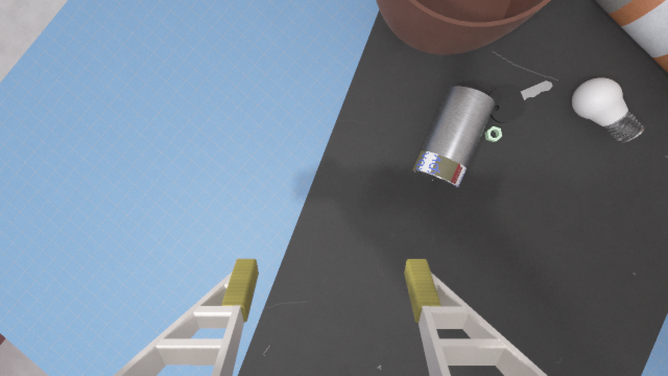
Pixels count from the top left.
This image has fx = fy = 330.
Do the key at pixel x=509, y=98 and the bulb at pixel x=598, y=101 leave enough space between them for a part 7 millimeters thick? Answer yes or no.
yes
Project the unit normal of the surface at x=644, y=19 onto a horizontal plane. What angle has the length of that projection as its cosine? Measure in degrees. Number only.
13
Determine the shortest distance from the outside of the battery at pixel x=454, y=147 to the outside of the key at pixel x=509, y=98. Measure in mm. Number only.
8
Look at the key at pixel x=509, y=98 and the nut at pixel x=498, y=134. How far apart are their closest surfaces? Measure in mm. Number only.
5
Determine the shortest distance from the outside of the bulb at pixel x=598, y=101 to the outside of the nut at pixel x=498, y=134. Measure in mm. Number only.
51
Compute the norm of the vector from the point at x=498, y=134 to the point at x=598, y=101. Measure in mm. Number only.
62
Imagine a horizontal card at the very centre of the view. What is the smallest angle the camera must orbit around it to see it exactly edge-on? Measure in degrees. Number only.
88
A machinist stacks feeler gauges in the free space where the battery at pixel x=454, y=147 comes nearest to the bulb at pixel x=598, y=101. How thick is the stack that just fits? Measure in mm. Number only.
59
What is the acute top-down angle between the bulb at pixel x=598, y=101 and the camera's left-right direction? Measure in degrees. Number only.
46
